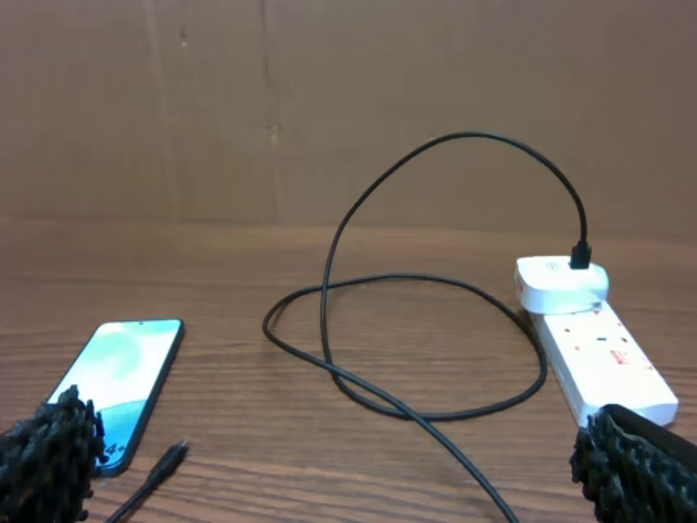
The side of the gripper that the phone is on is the left.
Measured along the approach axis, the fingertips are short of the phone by 0.234 m.
